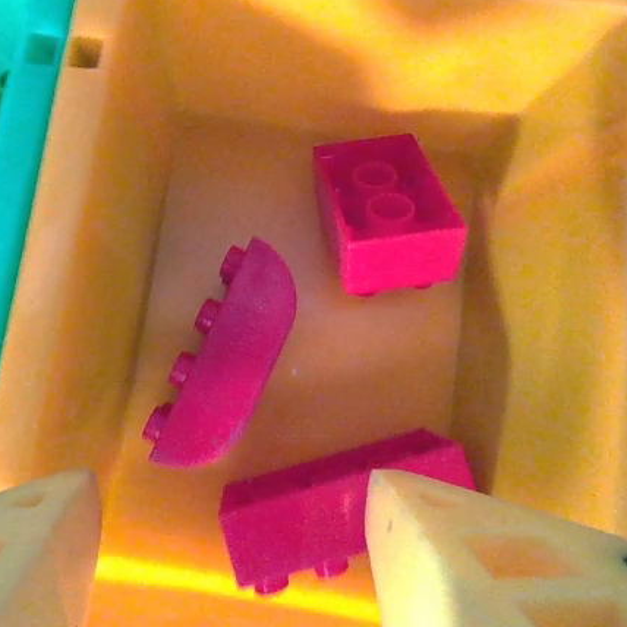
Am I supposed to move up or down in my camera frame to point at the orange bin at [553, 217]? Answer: Up
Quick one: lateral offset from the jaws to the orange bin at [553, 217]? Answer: 2.9 inches to the right
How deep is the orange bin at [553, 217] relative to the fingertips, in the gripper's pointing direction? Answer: 2.3 inches
